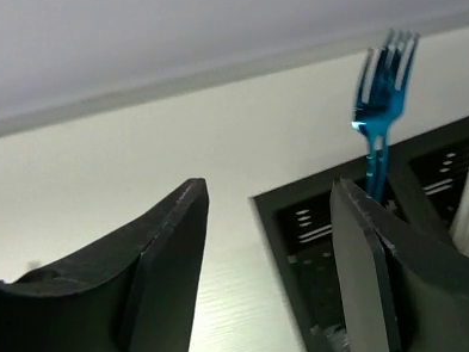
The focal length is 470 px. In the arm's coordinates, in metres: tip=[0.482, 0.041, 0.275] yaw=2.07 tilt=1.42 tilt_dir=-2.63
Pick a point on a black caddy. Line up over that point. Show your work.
Black caddy: pixel (300, 196)
Where the gripper would land: (302, 292)
Offset right in the image ≈ 0.001 m
Offset up in the image ≈ 0.059 m
Image right, in the arm's axes = (cos(yaw), sin(yaw)) = (cos(2.07), sin(2.07)) = (-0.479, 0.878)
Image up, in the arm's axes = (-sin(yaw), cos(yaw)) = (-0.878, -0.479)
Move = offset right * image right + offset up * image up = 0.001 * (-0.479, 0.878) + 0.059 * (-0.878, -0.479) = (-0.052, -0.027) m
Goal = tip + move = (0.482, 0.041) + (-0.052, -0.027) = (0.430, 0.014) m
Length of the move = sqrt((-0.052)^2 + (-0.027)^2) = 0.059 m
Lined up to begin with (within 0.02 m)? 0.059 >= 0.02, so no
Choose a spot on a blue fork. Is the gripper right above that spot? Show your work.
Blue fork: pixel (381, 107)
Where the gripper would land: (302, 292)
Offset right in the image ≈ 0.055 m
Offset up in the image ≈ 0.099 m
Image right, in the arm's axes = (cos(yaw), sin(yaw)) = (cos(2.07), sin(2.07)) = (-0.479, 0.878)
Image up, in the arm's axes = (-sin(yaw), cos(yaw)) = (-0.878, -0.479)
Move = offset right * image right + offset up * image up = 0.055 * (-0.479, 0.878) + 0.099 * (-0.878, -0.479) = (-0.113, 0.001) m
Goal = tip + move = (0.482, 0.041) + (-0.113, 0.001) = (0.369, 0.042) m
Length of the move = sqrt((-0.113)^2 + 0.001^2) = 0.113 m
Lined up (within 0.02 m)? 0.113 >= 0.02, so no
